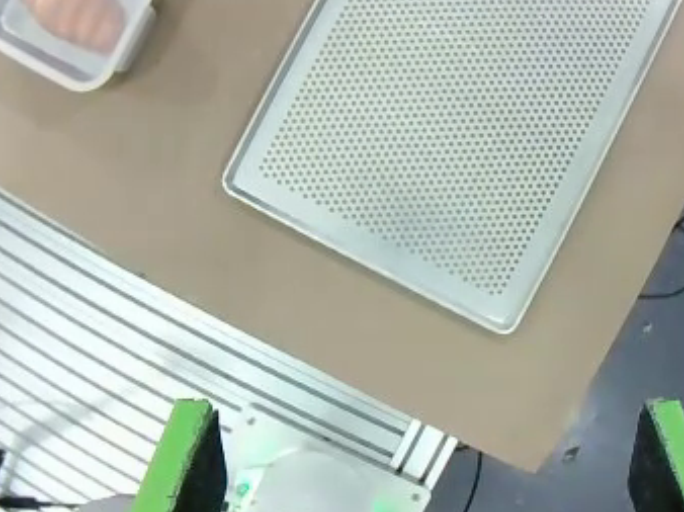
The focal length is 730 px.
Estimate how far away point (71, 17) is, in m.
0.626
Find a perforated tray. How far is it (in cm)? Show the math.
Position in the image: (434, 126)
Edges: (317, 1), (605, 153)
Size in the image = √((605 - 317)² + (153 - 1)²) = 326 px
True size ≈ 30.8 cm
Distance = focal length × true size / size in the image = 730 × 30.8 / 326 = 69.0 cm
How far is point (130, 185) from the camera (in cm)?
66.9
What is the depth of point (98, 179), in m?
0.668
